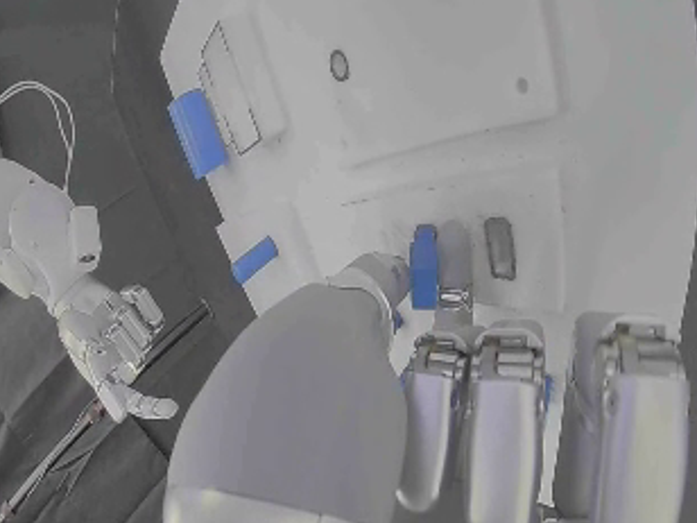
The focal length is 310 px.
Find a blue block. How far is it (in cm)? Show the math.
Position in the image: (193, 121)
Endpoints: (183, 93), (212, 170)
Size in pixels = sqrt((212 - 183)**2 + (170 - 93)**2) = 82 px
Actual size ~ 6.1 cm
Distance = focal length * actual size / size in pixels = 310 * 6.1 / 82 = 23.1 cm
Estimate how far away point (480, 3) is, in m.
0.08
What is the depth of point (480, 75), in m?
0.10
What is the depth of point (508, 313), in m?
0.14
